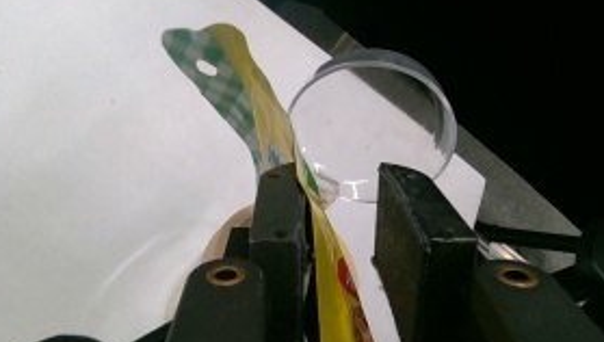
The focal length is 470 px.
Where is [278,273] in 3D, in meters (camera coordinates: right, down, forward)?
(-0.004, 0.018, 0.079)

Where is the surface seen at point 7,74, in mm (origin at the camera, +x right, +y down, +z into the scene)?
(-197, -64, 311)

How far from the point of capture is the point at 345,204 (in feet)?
1.281

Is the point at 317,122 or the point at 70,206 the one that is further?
the point at 70,206

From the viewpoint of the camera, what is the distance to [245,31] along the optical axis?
0.439 m

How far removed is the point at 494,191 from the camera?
5.122ft

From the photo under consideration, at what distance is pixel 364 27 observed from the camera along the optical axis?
4.163 feet

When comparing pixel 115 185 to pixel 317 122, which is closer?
pixel 317 122

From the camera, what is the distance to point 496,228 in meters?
1.436

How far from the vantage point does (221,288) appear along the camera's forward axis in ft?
0.226

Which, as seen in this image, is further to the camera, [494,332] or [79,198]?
[79,198]

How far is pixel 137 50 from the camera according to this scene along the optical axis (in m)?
0.372

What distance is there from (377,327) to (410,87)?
0.668 feet

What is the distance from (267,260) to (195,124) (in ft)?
0.976

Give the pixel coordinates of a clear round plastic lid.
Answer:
(371, 126)

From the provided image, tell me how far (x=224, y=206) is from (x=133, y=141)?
0.258 ft

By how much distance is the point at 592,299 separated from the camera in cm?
37.6

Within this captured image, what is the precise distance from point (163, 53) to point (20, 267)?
20.1cm
